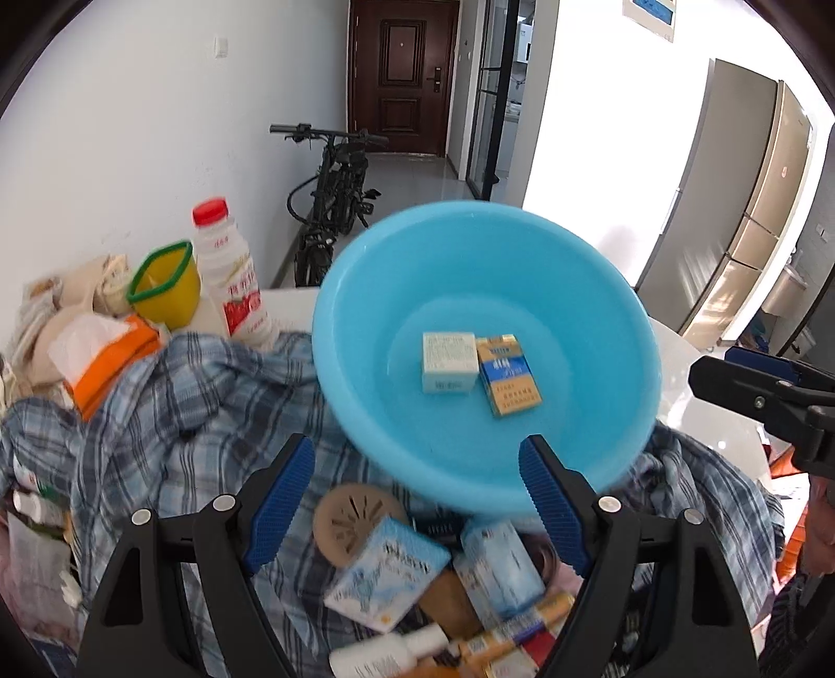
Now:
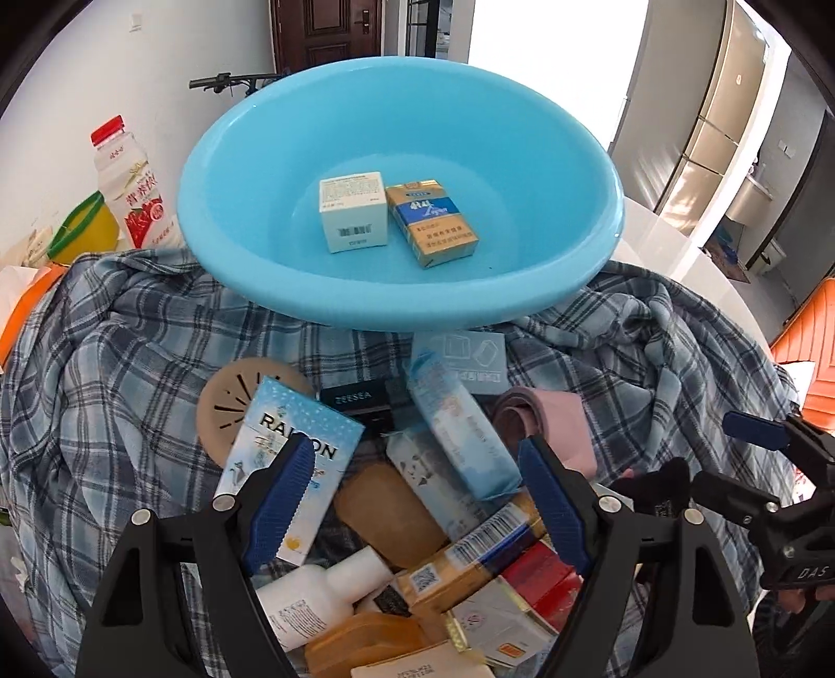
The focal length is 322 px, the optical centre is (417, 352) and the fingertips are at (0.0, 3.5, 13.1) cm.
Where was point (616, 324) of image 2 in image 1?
[631, 480]
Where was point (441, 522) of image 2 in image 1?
[478, 612]
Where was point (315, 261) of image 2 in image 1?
[411, 401]
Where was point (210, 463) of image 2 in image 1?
[318, 556]
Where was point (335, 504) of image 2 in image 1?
[420, 598]
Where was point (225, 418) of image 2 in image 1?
[340, 529]
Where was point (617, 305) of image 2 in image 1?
[636, 466]
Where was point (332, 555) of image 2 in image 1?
[405, 626]
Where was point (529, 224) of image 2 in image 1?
[584, 391]
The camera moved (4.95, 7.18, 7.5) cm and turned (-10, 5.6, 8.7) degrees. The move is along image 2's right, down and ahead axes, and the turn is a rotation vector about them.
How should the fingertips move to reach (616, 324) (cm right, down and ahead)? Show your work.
In image 1: (631, 480)
Lens distortion: too large to triangulate
Depth ≈ 21.1 cm
Right of the camera ≈ 15.2 cm
Down from the camera ≈ -2.2 cm
From the fingertips = (right, down, depth) - fingertips = (15.2, -2.2, 21.1) - (0.0, 3.5, 13.1) = (15.2, -5.7, 8.0) cm
Between the fingers? no
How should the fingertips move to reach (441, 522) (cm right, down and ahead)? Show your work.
In image 1: (478, 612)
Lens distortion: too large to triangulate
Depth ≈ 13.9 cm
Right of the camera ≈ 1.2 cm
Down from the camera ≈ 8.2 cm
From the fingertips = (right, down, depth) - fingertips = (1.2, 8.2, 13.9) - (0.0, 3.5, 13.1) = (1.2, 4.7, 0.8) cm
Between the fingers? no
